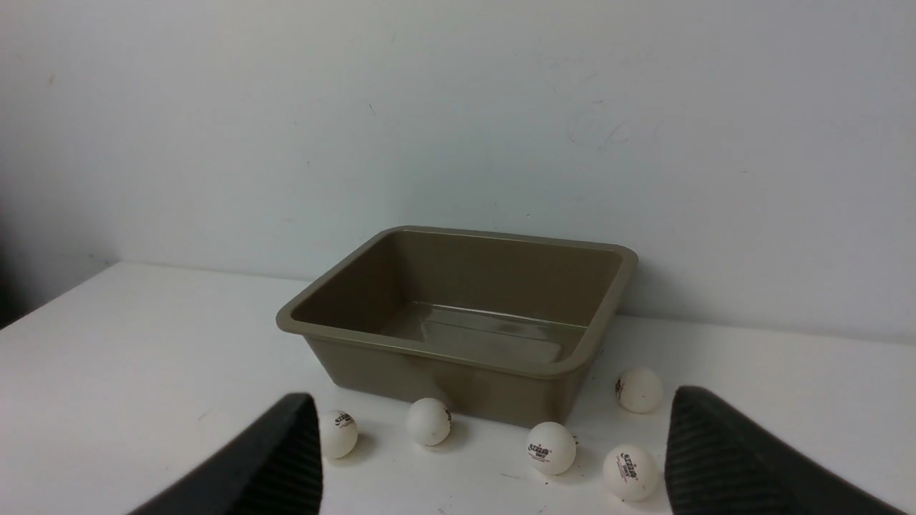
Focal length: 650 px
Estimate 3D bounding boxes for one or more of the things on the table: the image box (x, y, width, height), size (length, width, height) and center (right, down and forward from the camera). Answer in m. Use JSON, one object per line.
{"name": "white ping pong ball", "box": [527, 421, 49, 54], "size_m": [0.037, 0.026, 0.039], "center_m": [0.075, 0.158, 0.513]}
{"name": "white ping pong ball", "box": [406, 398, 46, 48], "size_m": [0.035, 0.030, 0.038], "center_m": [-0.024, 0.149, 0.560]}

